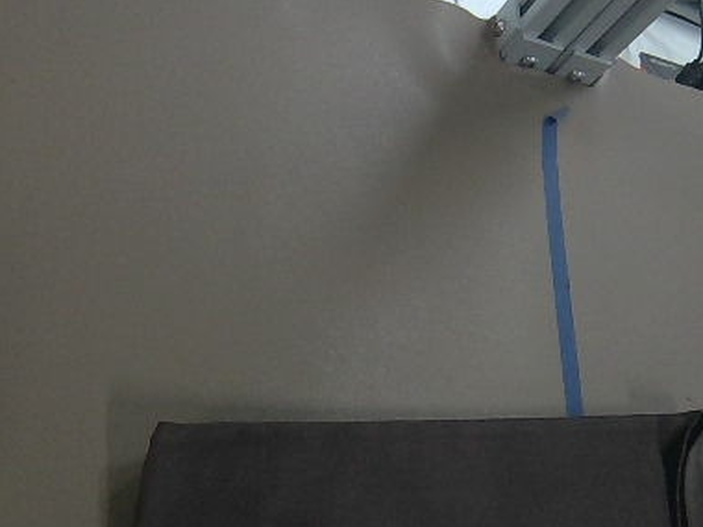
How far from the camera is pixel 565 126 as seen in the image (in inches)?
19.69

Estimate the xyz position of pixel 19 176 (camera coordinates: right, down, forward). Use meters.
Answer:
(-0.138, -0.036, 0.360)

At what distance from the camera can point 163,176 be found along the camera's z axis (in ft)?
1.267

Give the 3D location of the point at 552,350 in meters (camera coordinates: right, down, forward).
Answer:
(0.101, 0.044, 0.431)

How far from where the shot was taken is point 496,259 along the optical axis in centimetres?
44.0

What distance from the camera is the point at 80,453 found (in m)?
0.322

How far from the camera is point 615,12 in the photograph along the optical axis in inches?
18.13

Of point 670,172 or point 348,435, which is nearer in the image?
point 348,435

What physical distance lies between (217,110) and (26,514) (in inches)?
7.94

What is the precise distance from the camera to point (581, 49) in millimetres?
486

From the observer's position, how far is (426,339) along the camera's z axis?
404mm

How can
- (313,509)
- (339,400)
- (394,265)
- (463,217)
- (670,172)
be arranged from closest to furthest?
1. (313,509)
2. (339,400)
3. (394,265)
4. (463,217)
5. (670,172)

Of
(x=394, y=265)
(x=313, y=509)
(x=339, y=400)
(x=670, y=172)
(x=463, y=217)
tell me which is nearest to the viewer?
(x=313, y=509)

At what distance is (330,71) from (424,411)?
18.3cm

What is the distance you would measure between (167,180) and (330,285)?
0.285ft

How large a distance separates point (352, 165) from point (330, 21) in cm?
8.8

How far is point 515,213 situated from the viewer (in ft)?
1.502

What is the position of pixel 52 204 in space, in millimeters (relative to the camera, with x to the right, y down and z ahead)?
(-124, -25, 360)

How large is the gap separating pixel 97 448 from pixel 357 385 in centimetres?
11.5

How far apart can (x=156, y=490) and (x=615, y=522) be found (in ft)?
0.708

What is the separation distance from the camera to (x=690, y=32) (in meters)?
0.743

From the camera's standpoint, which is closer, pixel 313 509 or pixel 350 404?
pixel 313 509
